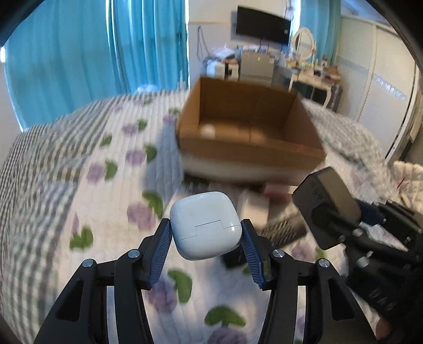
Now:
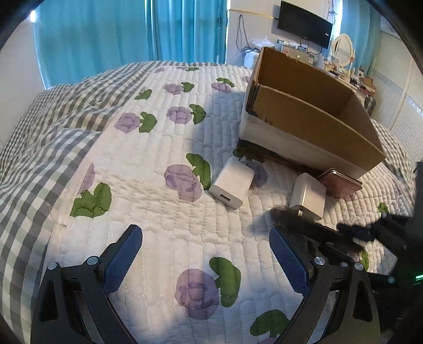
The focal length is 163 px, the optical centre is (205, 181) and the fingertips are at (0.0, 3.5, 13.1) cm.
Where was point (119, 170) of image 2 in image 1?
[94, 214]
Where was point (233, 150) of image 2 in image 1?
[181, 181]
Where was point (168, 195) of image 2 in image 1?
[131, 228]
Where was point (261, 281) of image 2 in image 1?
[209, 284]
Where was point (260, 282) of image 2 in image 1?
[208, 285]
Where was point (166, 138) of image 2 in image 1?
[126, 180]
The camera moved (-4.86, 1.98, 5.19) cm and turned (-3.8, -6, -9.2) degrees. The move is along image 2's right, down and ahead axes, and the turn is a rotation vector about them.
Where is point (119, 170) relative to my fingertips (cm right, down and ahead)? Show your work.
Match in image 1: (94, 214)
Lens distortion: too large to triangulate
Estimated depth ≈ 14.0 cm
Right of the camera ≈ -8.2 cm
Down from the camera ≈ -1.0 cm
Offset = (right, down, depth) - fingertips = (-8.2, -1.0, 14.0) - (0.0, 3.5, 13.1) = (-8.2, -4.5, 0.9) cm
Between the fingers? no
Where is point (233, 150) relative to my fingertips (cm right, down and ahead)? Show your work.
Match in image 1: (181, 181)
Lens distortion: small
Corrected for the turn = (181, 181) rotated by (3.8, 6, 9.2) degrees = (199, 168)
Shift in x = 199 - 233 = -34 px
Pixels from centre = 199 - 205 = -6 px
Depth = (focal length × move right - pixels from centre × move ahead) / shift = (163 × (-4.86) - (-6) × 5.19) / (-34) = (-792.18 - (-31.14)) / (-34) = -761.04 / (-34) = 22.4 cm
Right of the camera ≈ 4.0 cm
Down from the camera ≈ -4.3 cm
Offset = (right, down, depth) - fingertips = (4.0, -4.3, 22.4) - (0.0, 3.5, 13.1) = (4.0, -7.8, 9.3) cm
Between the fingers? no
